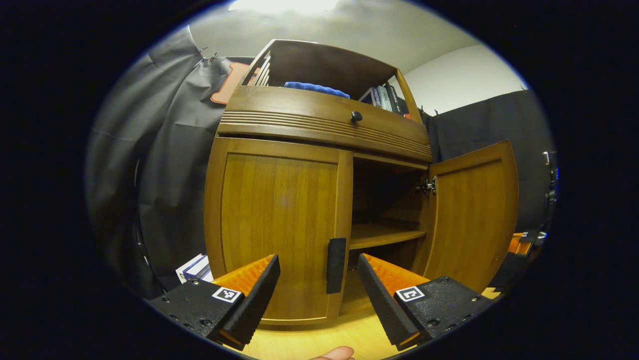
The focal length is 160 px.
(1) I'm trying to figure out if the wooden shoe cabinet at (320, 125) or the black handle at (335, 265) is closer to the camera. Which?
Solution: black handle
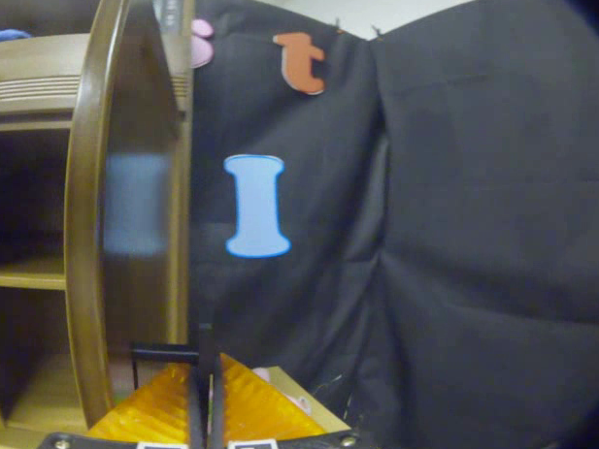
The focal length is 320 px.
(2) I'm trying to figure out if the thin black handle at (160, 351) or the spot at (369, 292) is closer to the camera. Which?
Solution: thin black handle at (160, 351)
